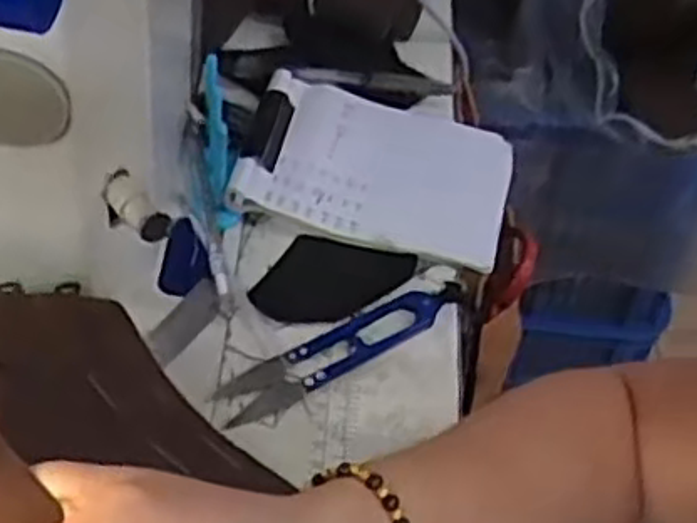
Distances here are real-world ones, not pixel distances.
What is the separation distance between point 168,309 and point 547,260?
20.62 inches

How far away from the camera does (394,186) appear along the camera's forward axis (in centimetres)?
51.9

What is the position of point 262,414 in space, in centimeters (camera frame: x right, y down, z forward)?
(-4.0, 7.1, 44.5)

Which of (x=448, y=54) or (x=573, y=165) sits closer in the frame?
(x=448, y=54)

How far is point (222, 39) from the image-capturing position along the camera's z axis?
60.4 centimetres

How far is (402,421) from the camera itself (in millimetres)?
446

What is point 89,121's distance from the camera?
15.08 inches

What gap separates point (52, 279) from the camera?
0.46m

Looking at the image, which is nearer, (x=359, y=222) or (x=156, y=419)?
(x=156, y=419)

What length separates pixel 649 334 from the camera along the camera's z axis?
98.5 centimetres

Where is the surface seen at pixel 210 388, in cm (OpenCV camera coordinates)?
(-6.5, 6.0, 45.3)

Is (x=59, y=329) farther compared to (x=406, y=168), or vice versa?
(x=406, y=168)

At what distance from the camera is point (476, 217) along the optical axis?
503mm

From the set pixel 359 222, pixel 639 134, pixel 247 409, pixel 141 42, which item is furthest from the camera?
pixel 639 134

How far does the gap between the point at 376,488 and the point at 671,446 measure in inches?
5.34

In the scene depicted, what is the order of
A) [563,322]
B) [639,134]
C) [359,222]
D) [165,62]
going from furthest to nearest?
[563,322] > [639,134] > [165,62] > [359,222]

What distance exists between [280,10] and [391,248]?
0.20 m

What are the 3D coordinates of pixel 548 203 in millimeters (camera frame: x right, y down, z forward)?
(181, -52, 870)

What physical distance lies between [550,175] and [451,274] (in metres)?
0.38

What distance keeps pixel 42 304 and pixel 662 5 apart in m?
0.56

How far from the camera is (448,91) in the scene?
56.3 centimetres

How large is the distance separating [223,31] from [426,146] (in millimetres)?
160

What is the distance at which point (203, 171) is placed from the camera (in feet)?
1.76
